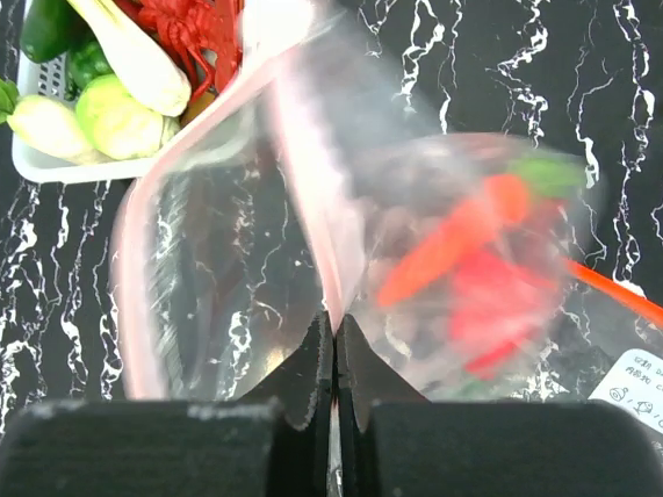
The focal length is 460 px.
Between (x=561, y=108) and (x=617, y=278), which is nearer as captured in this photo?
(x=617, y=278)

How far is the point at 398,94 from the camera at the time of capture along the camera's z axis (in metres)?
0.505

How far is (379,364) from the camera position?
99 mm

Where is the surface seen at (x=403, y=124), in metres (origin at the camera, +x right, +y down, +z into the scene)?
(0.078, -0.134, 0.498)

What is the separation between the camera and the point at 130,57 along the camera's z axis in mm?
407

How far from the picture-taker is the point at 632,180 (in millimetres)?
434

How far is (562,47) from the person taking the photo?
475 mm

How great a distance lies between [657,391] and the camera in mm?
353

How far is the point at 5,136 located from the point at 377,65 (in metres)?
0.506

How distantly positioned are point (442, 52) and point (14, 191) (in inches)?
22.19

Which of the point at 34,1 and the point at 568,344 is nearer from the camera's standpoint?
the point at 568,344

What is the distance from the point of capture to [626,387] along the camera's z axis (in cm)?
36.4

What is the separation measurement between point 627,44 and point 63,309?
69.2cm

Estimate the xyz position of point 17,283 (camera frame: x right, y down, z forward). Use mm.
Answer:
(-393, 44, 570)

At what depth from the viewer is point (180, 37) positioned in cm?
41.3

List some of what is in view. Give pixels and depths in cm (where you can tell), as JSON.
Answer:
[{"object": "white label", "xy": [649, 394], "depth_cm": 35.4}, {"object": "zip-top bag", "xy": [231, 249]}, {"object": "red lobster", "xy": [191, 28], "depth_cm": 40.7}, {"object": "white basket", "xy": [45, 165], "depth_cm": 47.6}]

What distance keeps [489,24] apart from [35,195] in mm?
588

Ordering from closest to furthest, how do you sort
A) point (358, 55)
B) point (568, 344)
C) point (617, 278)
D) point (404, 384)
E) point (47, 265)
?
point (404, 384) → point (568, 344) → point (617, 278) → point (358, 55) → point (47, 265)
